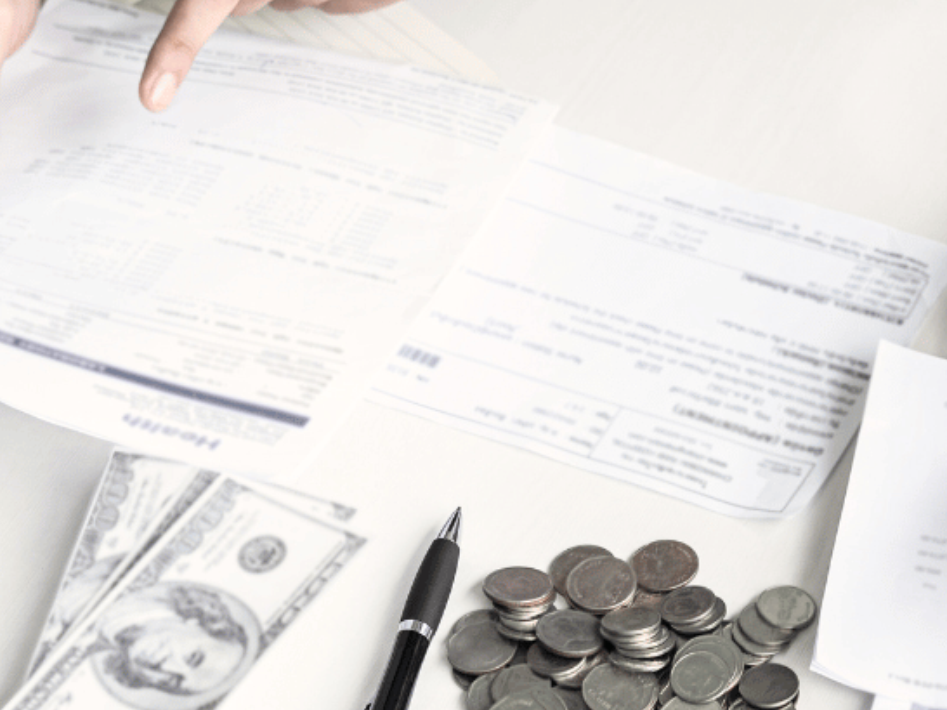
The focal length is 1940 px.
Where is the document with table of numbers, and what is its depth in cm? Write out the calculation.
Location: (668, 325)
Endpoints: (413, 325), (913, 334)
Apparent size = sqrt((913 - 413)^2 + (334 - 325)^2) = 500 px
Actual size: about 19.0 cm
Distance = focal length * actual size / apparent size = 1940 * 19.0 / 500 = 73.7 cm
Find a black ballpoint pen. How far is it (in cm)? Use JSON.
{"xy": [396, 683], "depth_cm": 62.2}
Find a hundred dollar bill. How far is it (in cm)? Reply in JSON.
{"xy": [139, 677], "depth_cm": 63.1}
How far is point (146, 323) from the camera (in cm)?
67.5
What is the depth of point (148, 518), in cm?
67.3
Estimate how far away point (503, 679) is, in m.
0.632
